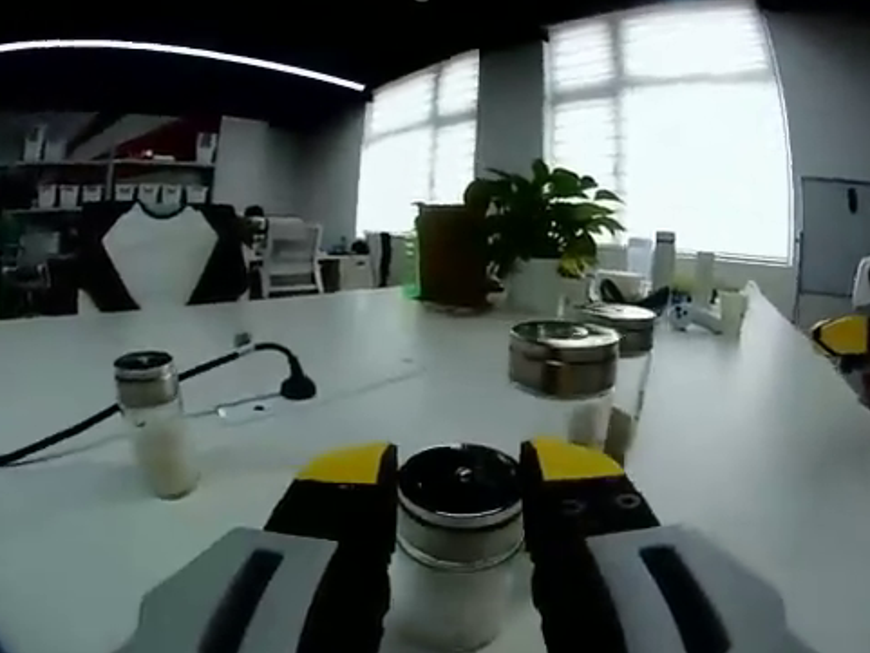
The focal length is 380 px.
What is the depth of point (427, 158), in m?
3.54
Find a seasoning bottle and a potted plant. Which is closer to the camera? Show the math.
Seasoning bottle: pixel (456, 543), depth ≈ 9.8 cm
Potted plant: pixel (541, 227), depth ≈ 87.4 cm
Comparison: 9.8 < 87.4
Closer: seasoning bottle
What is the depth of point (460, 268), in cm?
95.4
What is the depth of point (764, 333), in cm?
65.6
